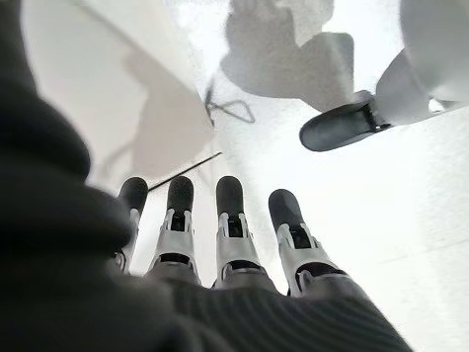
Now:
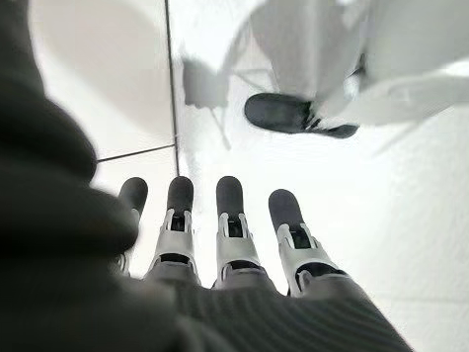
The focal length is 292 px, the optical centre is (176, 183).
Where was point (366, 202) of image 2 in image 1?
[448, 188]
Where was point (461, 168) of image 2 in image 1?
out of view
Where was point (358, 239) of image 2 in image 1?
[454, 228]
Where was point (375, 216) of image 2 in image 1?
[462, 199]
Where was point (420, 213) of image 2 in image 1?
out of view
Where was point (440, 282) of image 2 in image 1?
out of view
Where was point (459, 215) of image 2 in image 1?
out of view
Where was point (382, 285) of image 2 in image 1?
out of view
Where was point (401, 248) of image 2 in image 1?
out of view
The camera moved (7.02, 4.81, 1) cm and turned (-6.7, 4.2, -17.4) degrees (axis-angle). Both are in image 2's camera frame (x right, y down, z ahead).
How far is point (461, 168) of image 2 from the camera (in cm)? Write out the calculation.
Same point in image 1: out of view, so can't triangulate
Depth by eye ≈ 48.3 cm
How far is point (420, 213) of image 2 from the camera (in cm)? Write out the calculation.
Same point in image 1: out of view, so can't triangulate
Depth by eye ≈ 50.3 cm
